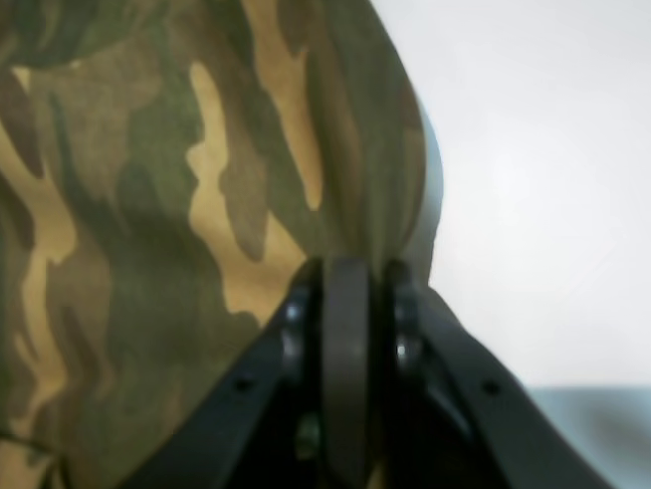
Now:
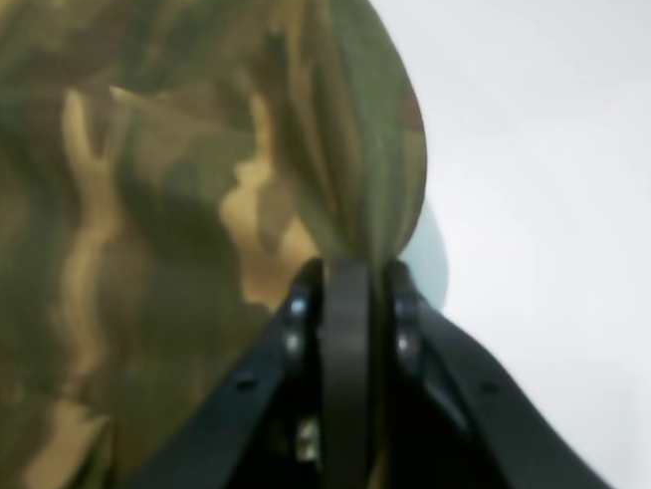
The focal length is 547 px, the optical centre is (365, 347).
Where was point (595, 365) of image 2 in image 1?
out of view
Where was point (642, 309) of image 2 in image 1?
out of view
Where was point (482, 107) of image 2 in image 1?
[536, 49]
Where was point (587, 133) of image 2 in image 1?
out of view
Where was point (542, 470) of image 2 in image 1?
on the gripper
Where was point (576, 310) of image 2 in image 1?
out of view
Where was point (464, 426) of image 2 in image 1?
on the gripper
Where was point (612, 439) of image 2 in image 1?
out of view
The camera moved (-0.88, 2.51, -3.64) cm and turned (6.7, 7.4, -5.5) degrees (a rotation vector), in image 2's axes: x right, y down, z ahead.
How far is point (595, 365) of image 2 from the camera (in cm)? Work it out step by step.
Match in image 1: out of view, so can't triangulate
Estimated depth ≈ 14.6 cm
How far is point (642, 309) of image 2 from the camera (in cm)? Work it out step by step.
Match in image 1: out of view, so can't triangulate
Estimated depth ≈ 14.6 cm
